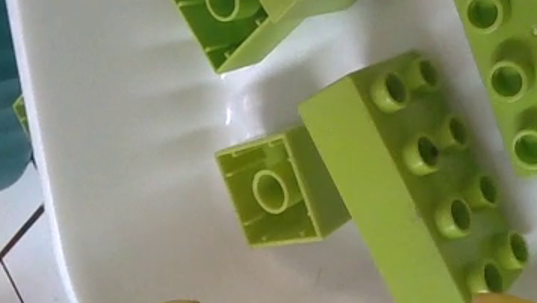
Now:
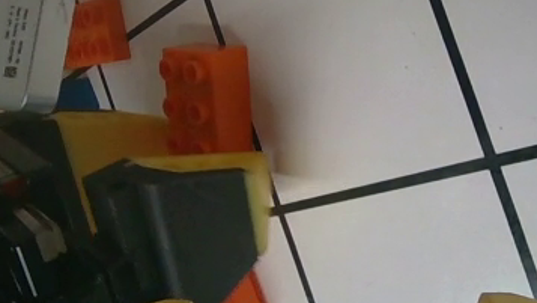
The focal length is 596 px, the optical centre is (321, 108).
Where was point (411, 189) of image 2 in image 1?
out of view
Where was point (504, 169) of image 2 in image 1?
out of view
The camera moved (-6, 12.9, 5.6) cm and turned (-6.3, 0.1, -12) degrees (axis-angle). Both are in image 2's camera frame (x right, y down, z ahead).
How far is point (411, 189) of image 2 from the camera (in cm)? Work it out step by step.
In image 1: out of view, so can't triangulate
Depth ≈ 20.3 cm
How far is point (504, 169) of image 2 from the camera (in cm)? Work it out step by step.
In image 1: out of view, so can't triangulate
Depth ≈ 17.9 cm
